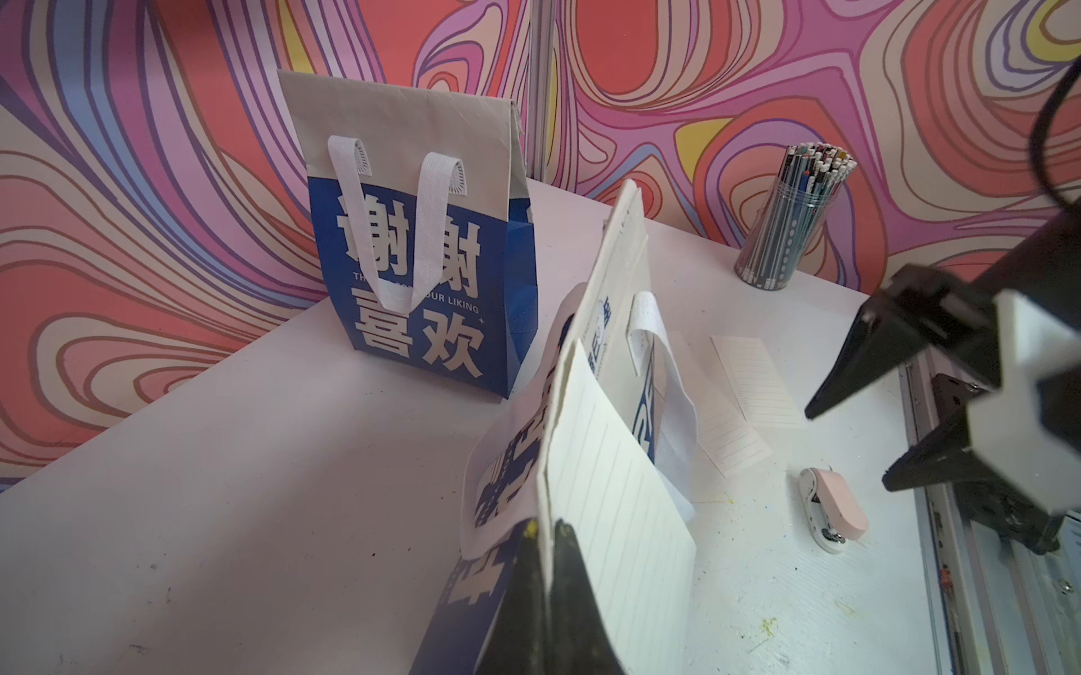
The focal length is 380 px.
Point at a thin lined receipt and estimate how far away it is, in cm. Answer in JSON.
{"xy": [767, 406], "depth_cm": 44.3}
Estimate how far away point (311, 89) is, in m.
0.291
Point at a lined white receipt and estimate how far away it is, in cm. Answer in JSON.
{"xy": [583, 446], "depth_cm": 11.4}
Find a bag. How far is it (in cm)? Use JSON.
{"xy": [418, 193], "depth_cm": 29.0}
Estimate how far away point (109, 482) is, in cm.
33.5
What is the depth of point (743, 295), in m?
0.593
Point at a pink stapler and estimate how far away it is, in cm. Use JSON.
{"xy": [835, 514], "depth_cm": 33.2}
